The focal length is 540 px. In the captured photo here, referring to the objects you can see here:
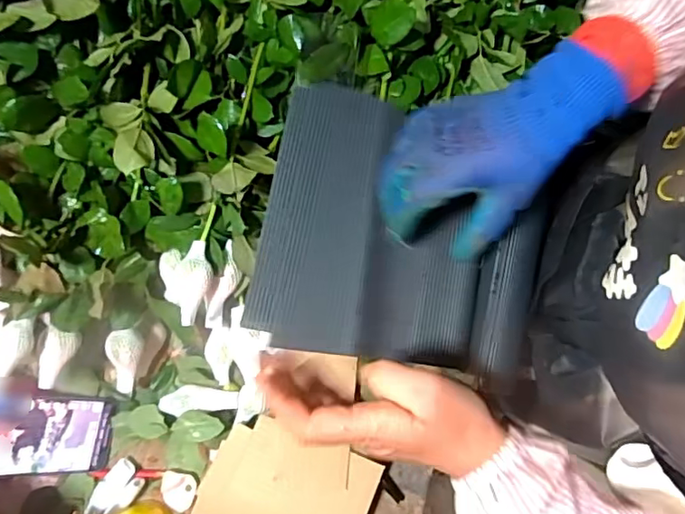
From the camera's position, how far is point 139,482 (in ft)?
1.988

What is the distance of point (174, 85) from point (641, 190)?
1.416ft

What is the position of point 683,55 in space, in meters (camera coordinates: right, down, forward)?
(0.231, -0.136, 0.343)

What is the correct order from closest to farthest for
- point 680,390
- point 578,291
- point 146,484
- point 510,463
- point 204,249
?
point 680,390 → point 510,463 → point 578,291 → point 204,249 → point 146,484

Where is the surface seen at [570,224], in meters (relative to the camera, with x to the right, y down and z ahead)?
(0.206, -0.029, 0.473)

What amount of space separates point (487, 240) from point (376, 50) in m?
0.224

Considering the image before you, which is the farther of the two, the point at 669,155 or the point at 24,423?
the point at 24,423

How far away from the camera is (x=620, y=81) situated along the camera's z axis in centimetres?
35.1

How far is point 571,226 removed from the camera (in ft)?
1.544

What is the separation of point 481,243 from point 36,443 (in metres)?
0.484

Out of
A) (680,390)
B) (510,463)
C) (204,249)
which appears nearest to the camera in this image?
(680,390)

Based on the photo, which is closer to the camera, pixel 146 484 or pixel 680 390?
pixel 680 390

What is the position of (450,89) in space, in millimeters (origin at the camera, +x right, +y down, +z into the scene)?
(114, -176, 558)

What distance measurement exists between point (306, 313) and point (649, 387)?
252 millimetres

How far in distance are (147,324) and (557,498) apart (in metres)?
0.455

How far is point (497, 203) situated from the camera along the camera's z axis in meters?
0.386

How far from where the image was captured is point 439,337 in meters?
0.481

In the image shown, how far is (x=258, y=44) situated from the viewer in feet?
1.841

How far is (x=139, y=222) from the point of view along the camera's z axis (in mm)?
566

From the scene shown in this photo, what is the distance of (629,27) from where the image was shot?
0.343m

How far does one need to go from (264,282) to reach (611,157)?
1.045ft

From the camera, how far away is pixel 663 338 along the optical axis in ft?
0.894

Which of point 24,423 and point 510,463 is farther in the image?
point 24,423
